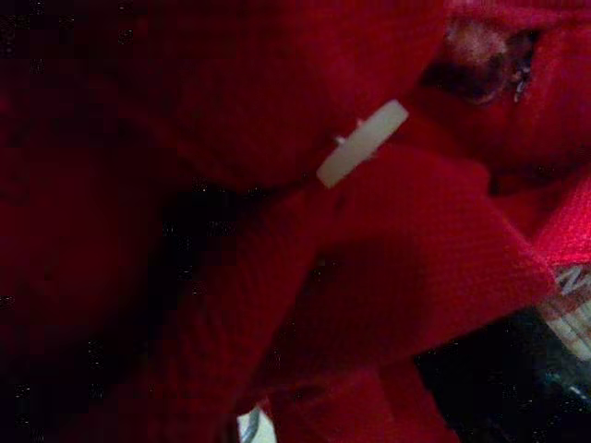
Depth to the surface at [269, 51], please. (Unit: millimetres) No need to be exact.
Depth: 77 millimeters.
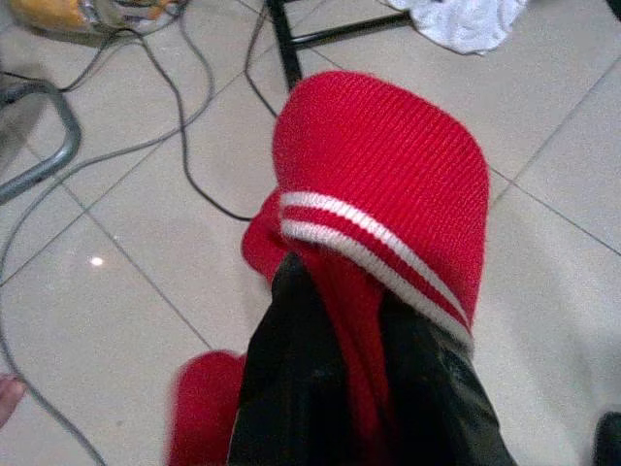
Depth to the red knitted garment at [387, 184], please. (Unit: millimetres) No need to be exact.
Depth: 63 millimeters.
